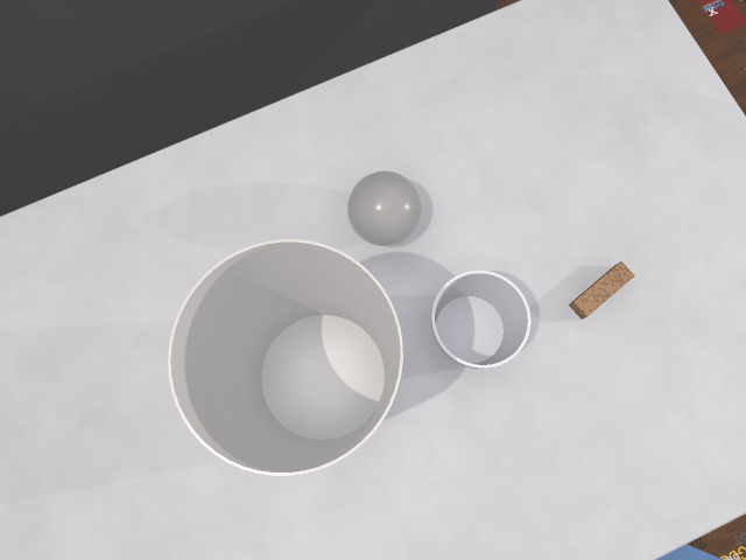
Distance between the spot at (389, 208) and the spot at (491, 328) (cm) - 14.3 cm
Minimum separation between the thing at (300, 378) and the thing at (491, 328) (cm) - 3.9 cm
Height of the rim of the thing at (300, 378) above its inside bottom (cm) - 20.5 cm
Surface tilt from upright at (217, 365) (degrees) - 2°
